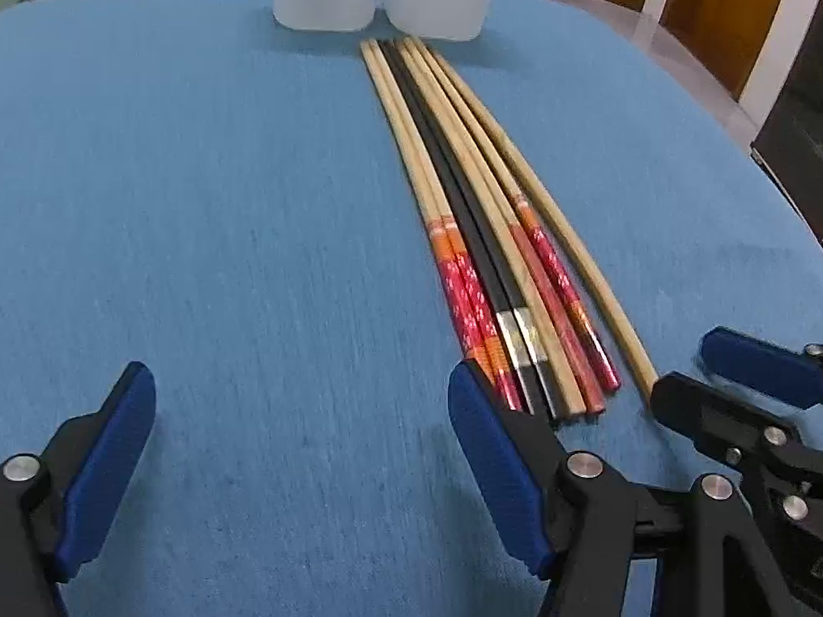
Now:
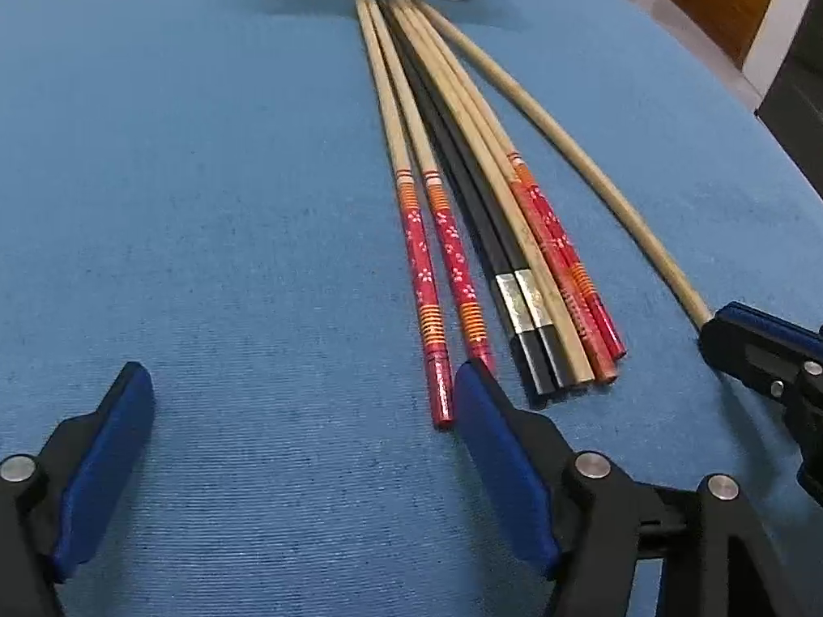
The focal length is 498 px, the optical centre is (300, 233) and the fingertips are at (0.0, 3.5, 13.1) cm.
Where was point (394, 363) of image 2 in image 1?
[400, 394]
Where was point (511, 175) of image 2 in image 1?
[511, 218]
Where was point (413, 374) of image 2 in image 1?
[418, 405]
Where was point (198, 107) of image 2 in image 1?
[212, 141]
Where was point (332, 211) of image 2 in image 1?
[340, 246]
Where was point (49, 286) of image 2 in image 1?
[59, 302]
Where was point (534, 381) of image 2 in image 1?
[530, 411]
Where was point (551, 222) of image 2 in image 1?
[550, 263]
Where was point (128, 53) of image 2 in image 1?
[144, 85]
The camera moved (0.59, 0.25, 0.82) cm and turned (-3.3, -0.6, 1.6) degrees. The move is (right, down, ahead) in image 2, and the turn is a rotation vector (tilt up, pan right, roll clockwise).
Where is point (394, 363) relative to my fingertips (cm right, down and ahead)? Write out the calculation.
Same point in image 1: (400, 394)
Lens distortion: too large to triangulate
Depth ≈ 12.7 cm
Right of the camera = (x - centre x) · depth / focal length = (394 - 300) · 12.7 / 498 = 2.4 cm
Down from the camera = (y - centre y) · depth / focal length = (363 - 233) · 12.7 / 498 = 3.3 cm
Offset = (right, down, depth) - fingertips = (2.4, 3.3, 12.7) - (0.0, 3.5, 13.1) = (2.4, -0.2, -0.4) cm
If I closed now, would that point be between the fingertips? maybe
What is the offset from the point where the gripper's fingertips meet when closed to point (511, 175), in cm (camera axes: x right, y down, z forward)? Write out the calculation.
Same point in image 1: (511, 218)
Lens distortion: small
Without the rotation = (511, 218) rotated by (3.3, 0.6, -1.6) degrees = (517, 183)
Shift in y = 183 - 175 = 8 px, too small to triangulate
Depth ≈ 17.0 cm
Right of the camera ≈ 7.7 cm
Down from the camera ≈ -2.1 cm
Offset = (right, down, depth) - fingertips = (7.7, -2.1, 17.0) - (0.0, 3.5, 13.1) = (7.7, -5.6, 3.9) cm
If I closed now, would that point be between the fingertips? no
